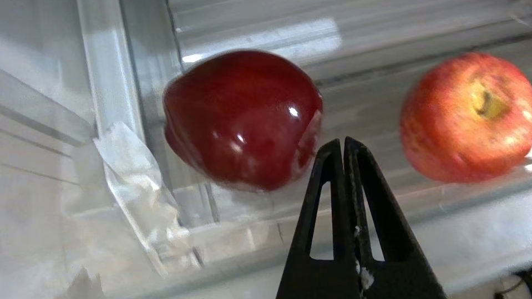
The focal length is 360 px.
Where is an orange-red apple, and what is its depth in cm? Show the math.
Pixel: (469, 116)
Opposite edges: (469, 54), (469, 183)
Apparent size = 183 - 54 = 129 px
Real size: about 7.0 cm
Depth = focal length * real size / apparent size = 360 * 7.0 / 129 = 19.5 cm
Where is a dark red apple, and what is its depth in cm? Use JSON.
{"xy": [243, 118], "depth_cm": 17.7}
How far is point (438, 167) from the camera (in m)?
0.197
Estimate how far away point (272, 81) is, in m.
0.182
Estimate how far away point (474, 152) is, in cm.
18.4
